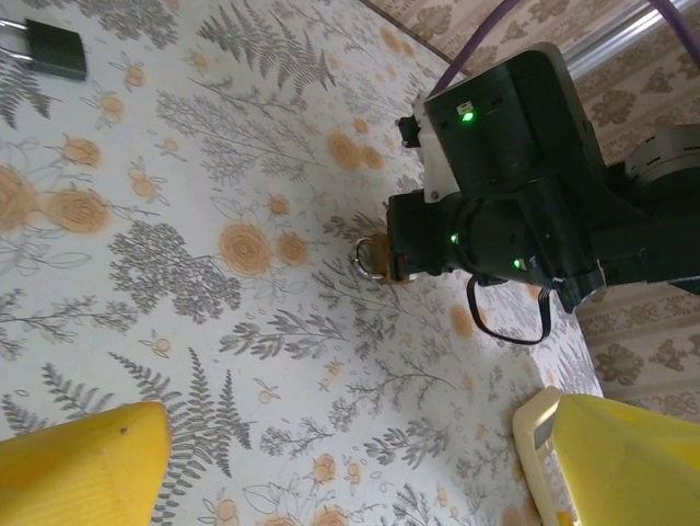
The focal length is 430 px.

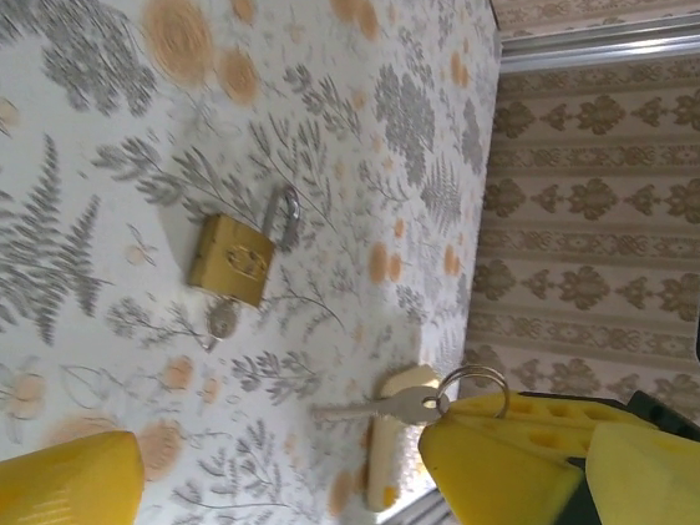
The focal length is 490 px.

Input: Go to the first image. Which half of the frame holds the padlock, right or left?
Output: left
